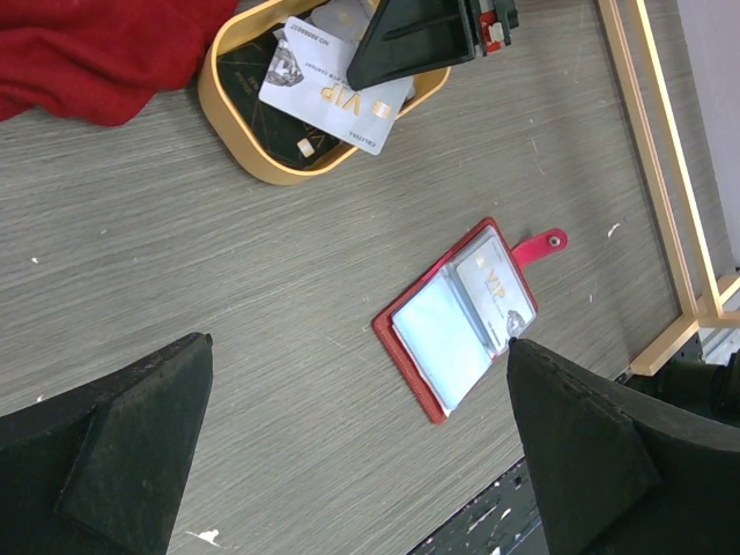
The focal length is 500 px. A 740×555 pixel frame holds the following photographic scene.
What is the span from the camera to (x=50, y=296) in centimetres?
26.4

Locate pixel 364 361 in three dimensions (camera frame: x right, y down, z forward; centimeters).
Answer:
(-0.4, 6.2, 37.0)

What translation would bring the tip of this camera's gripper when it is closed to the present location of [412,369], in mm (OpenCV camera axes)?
(36, 52, 237)

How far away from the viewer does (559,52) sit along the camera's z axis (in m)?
0.524

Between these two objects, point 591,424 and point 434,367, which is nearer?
point 591,424

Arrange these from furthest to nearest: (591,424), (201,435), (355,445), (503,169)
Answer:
(503,169) > (355,445) > (201,435) > (591,424)

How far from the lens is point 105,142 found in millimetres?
283

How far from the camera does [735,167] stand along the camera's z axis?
0.703 meters

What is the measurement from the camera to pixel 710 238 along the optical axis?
0.692 meters

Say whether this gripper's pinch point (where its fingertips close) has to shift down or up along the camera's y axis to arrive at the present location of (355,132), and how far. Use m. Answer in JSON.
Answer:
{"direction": "up", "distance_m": 0.114}

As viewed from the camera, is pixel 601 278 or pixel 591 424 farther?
pixel 601 278

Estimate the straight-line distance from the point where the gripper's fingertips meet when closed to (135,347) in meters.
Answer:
0.191

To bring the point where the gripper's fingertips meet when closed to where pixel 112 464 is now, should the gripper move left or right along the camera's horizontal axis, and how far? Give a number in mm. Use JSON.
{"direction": "left", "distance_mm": 43}

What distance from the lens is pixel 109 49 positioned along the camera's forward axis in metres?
0.273

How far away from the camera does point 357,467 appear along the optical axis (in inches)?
14.22

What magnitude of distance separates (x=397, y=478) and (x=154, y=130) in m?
0.296

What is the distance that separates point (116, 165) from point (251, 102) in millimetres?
90

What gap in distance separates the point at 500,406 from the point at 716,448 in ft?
1.317

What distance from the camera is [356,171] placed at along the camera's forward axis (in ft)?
1.234

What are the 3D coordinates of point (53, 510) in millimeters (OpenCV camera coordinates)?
(-46, 34, 72)

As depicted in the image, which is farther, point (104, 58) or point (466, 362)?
point (466, 362)

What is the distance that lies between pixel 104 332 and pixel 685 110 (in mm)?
743

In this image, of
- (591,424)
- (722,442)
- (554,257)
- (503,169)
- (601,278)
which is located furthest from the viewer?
(601,278)

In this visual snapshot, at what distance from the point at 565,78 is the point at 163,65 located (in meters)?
0.420

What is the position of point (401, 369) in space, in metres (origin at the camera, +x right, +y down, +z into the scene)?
(0.024, 0.071, 0.384)

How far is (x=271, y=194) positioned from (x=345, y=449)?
186 mm

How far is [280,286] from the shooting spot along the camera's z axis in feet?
1.104
